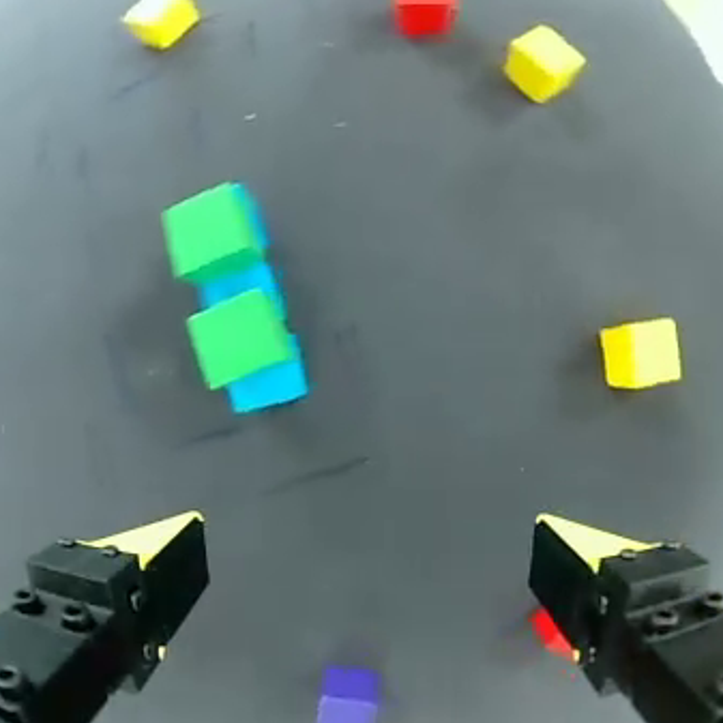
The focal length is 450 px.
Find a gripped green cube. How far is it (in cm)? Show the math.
Pixel: (241, 335)
Opposite edges: (223, 300), (253, 372)
Apparent size = √((253 − 223)² + (372 − 300)²) = 78 px
True size ≈ 3.0 cm
Distance = focal length × true size ÷ apparent size = 450 × 3.0 ÷ 78 = 17.3 cm
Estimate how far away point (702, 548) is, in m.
0.215
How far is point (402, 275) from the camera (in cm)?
22.5
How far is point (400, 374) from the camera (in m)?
0.224
